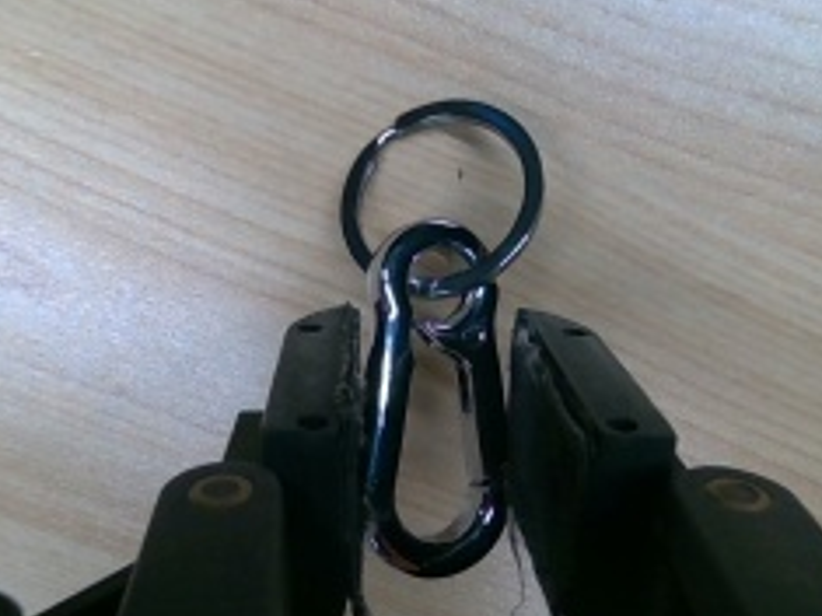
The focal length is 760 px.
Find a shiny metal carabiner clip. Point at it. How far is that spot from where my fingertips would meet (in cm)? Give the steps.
Where the fingertips would meet: at (432, 404), depth: about 11.2 cm
Shiny metal carabiner clip: at (442, 554), depth: about 10.1 cm
Ahead = object depth - fingertip depth = 10.1 - 11.2 = -1.1 cm
Right of the fingertips: about 0.0 cm
Down from the fingertips: about 1.9 cm
Total distance = sqrt(ahead^2 + right^2 + down^2) = sqrt((-1.1)^2 + 0.0^2 + 1.9^2) = 2.2 cm
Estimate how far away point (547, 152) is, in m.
0.115
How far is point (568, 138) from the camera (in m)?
0.115
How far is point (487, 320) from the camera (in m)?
0.096
